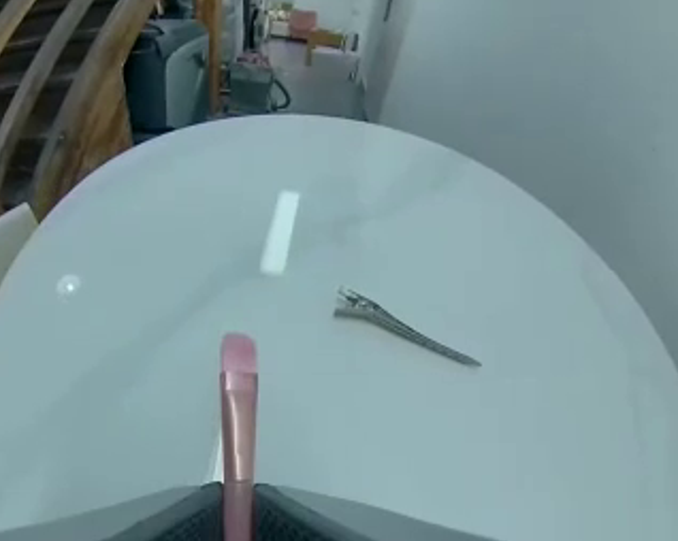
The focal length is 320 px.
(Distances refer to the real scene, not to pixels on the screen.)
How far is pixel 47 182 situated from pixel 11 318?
1131 millimetres

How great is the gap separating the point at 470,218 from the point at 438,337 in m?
0.16

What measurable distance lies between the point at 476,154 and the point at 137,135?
5.192 feet

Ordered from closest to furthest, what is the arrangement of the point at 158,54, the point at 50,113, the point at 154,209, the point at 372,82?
1. the point at 154,209
2. the point at 50,113
3. the point at 158,54
4. the point at 372,82

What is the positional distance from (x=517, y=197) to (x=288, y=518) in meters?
0.42

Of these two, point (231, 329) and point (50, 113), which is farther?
point (50, 113)

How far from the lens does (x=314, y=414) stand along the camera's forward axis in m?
0.14

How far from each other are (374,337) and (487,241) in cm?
17.0

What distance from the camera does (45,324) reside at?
0.410ft

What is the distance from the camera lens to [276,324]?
170 millimetres

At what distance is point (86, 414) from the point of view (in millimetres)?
103

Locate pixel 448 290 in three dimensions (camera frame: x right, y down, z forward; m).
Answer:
(0.076, 0.013, 0.230)

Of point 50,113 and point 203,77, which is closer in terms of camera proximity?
point 50,113

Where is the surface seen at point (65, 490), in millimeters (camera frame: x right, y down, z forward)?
(-105, 87, 78)

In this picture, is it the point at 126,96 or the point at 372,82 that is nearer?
the point at 126,96

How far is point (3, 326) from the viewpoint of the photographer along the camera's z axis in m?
0.11

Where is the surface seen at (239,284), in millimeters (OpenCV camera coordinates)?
(-57, 7, 183)

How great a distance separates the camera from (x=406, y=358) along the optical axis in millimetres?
178

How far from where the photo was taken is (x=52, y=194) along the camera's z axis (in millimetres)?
868

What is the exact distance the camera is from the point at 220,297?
0.566 feet

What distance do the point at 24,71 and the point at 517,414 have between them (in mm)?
1797

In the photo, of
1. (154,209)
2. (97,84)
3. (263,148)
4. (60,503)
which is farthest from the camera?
(97,84)

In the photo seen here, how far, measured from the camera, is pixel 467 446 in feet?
0.49
